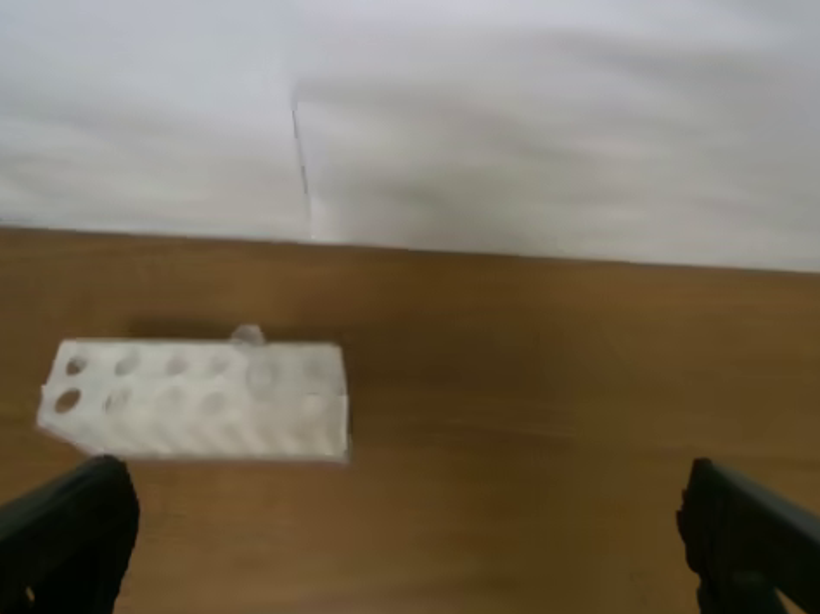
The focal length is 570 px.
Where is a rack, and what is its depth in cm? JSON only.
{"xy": [194, 402], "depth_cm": 35.5}
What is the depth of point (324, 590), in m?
0.382
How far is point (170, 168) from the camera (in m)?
0.435
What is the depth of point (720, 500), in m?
0.086
